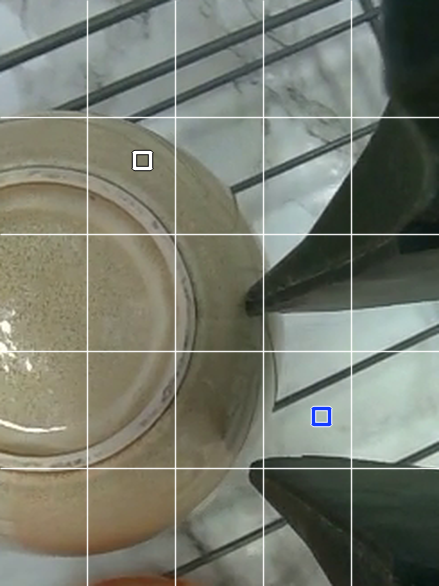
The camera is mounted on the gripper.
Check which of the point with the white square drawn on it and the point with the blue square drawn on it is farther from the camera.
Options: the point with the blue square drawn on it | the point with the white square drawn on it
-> the point with the blue square drawn on it
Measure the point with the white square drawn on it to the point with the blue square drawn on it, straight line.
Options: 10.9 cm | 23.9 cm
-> 10.9 cm
